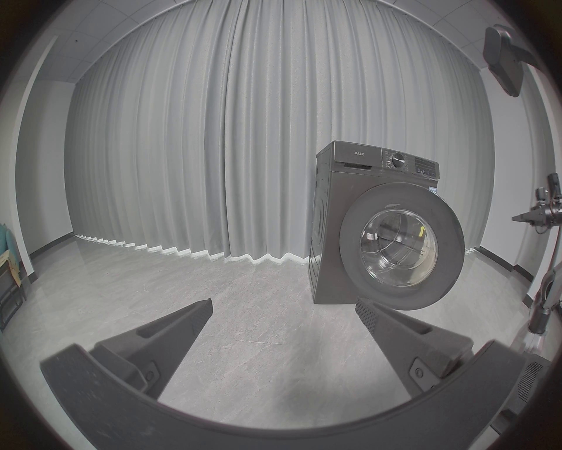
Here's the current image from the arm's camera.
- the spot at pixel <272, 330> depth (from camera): 64 centimeters.
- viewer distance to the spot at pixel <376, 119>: 88 centimeters.
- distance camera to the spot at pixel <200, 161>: 101 centimeters.
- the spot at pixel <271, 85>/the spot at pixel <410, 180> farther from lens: The spot at pixel <271, 85>.
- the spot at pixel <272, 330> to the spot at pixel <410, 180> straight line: 95 centimeters.
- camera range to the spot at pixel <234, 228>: 118 centimeters.
